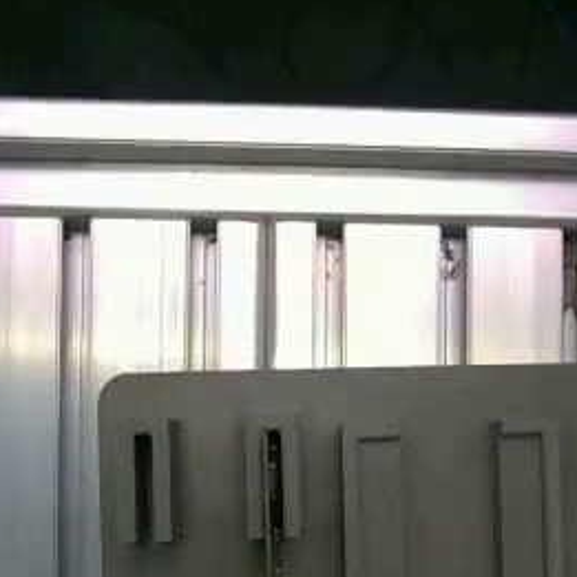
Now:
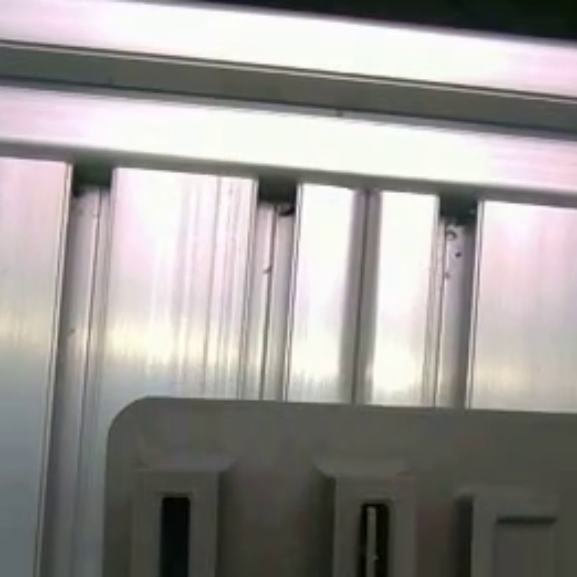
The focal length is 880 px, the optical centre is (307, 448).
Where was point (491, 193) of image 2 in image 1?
[352, 218]
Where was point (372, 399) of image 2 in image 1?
[276, 365]
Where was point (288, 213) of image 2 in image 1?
[213, 241]
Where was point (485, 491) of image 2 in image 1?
[349, 421]
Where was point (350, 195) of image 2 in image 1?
[254, 226]
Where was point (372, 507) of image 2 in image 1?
[266, 432]
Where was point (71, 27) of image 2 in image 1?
[55, 126]
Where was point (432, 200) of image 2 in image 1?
[311, 225]
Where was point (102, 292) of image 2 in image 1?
[88, 306]
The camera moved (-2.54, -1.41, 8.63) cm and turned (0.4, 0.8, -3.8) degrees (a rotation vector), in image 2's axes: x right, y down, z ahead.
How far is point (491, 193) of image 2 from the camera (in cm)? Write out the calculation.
In image 1: (352, 218)
Lens distortion: small
Without the rotation = (352, 218) rotated by (-0.4, -0.8, 3.8) degrees = (355, 228)
Parallax in x = 355 - 491 = -136 px
Pixels from centre = 355 - 307 = 48 px
Depth = (focal length * move right - pixels from centre * move ahead) / parallax = (880 * (-2.54) - 48 * 8.63) / (-136) = (-2235.2 - 414.24) / (-136) = -2649.44 / (-136) = 19.5 cm
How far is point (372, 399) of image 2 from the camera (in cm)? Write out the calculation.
In image 1: (276, 365)
Lens distortion: small
Without the rotation = (276, 365) rotated by (-0.4, -0.8, 3.8) degrees = (269, 369)
Parallax in x = 269 - 372 = -103 px
Pixels from centre = 269 - 307 = -38 px
Depth = (focal length * move right - pixels from centre * move ahead) / parallax = (880 * (-2.54) - (-38) * 8.63) / (-103) = (-2235.2 - (-327.94)) / (-103) = -1907.26 / (-103) = 18.5 cm
